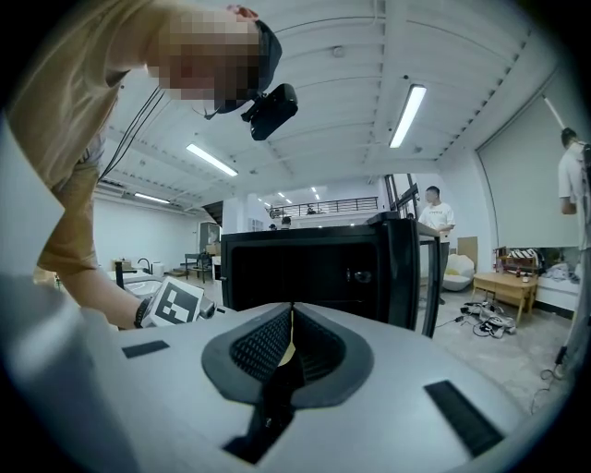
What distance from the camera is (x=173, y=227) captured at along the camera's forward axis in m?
4.310

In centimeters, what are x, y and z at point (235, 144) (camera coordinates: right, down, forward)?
(-109.3, -165.2, 217.6)

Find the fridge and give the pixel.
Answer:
[306,267]

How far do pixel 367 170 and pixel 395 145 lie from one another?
1184mm

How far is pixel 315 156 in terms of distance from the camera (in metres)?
2.737

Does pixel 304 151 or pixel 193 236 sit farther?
pixel 193 236

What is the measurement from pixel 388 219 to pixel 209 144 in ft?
9.827

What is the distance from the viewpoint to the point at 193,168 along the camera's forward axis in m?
2.665

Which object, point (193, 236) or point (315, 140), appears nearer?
point (315, 140)

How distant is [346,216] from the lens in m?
4.645

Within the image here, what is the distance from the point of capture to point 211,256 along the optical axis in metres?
3.929

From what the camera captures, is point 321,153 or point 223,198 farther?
point 223,198

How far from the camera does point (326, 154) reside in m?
2.667

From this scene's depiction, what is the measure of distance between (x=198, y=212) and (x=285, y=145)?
4.651 meters

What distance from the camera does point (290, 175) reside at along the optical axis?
3.369 m

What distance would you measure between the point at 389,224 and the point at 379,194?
5315 mm

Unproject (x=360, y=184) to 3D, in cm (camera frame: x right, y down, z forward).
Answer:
(231.2, -178.2, 448.7)

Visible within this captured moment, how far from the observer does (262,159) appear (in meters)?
2.721
